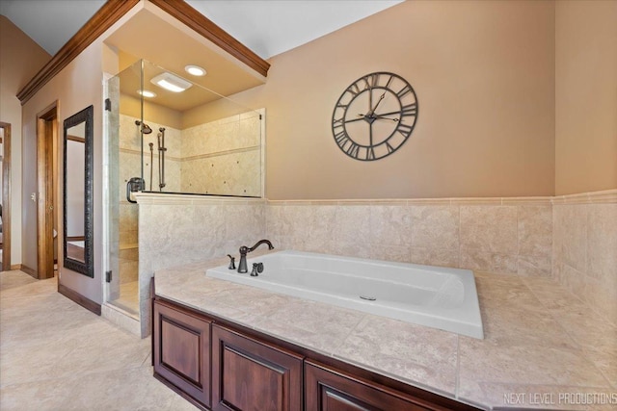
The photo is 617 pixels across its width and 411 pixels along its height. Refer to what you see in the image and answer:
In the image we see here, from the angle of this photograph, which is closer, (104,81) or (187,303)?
(187,303)

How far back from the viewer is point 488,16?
1.70 meters

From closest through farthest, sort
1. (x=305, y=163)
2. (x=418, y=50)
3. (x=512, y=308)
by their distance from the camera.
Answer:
1. (x=512, y=308)
2. (x=418, y=50)
3. (x=305, y=163)

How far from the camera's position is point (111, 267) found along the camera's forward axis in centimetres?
211

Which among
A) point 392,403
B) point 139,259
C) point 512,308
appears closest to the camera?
point 392,403

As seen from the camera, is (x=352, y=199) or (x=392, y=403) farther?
(x=352, y=199)

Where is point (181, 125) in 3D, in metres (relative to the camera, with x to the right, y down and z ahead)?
(-1.45, -0.91, 2.85)

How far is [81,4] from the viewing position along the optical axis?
88.3 inches

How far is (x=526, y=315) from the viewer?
1001 mm

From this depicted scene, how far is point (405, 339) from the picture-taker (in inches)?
31.9

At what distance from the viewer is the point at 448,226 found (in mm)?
1787

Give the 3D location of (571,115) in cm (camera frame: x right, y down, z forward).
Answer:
(144, -50, 137)

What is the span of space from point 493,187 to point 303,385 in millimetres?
1710

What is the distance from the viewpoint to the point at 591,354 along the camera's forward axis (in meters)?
0.73

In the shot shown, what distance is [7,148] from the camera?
3.40m

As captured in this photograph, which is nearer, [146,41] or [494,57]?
[494,57]

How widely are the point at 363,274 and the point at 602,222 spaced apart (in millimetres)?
1245

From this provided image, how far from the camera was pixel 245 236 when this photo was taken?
7.82ft

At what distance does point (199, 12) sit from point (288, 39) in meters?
0.83

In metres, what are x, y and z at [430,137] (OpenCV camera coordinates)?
(0.92, -0.51, 1.88)

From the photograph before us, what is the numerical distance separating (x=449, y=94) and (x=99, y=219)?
2.99 m

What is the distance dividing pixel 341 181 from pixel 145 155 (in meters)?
1.77

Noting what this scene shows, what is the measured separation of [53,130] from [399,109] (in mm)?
4132
